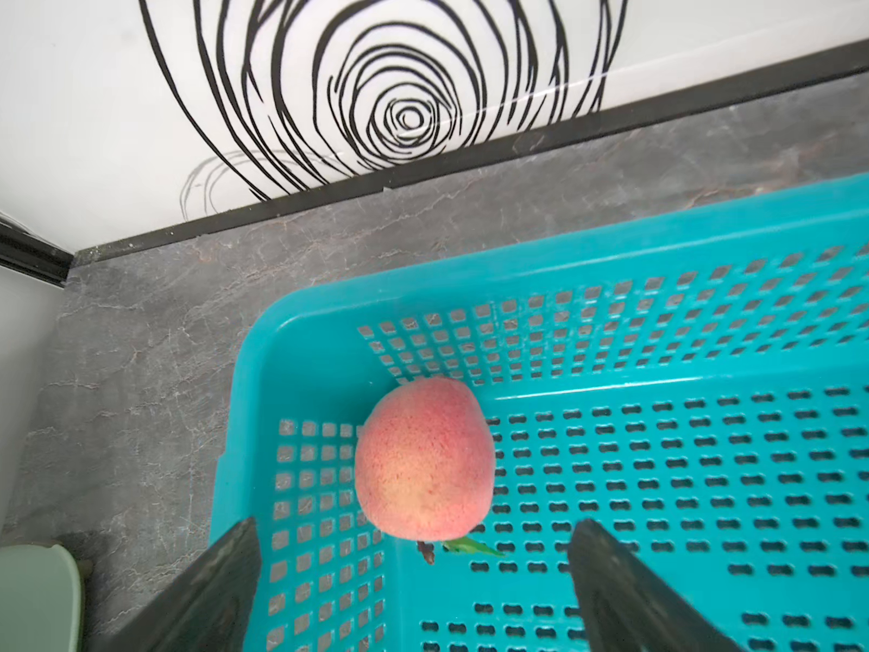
[request] How far apart sideways are the gripper tips and the turquoise basket at 693,361, and in what direction (millimeters)?
[reply] Should be 144 mm right.
[request] Depth estimate for the turquoise basket at 693,361, please. Report lengths in millimeters.
[reply] Close to 187 mm.
[request] What's the along-axis gap between the gripper tips and the speckled pink peach at 424,456 (millimeters)?
[reply] 52 mm in the pointing direction.
[request] In the left-right direction, how far is the speckled pink peach at 424,456 from the fingers (millimeters)?
[reply] Probably 5 mm right.
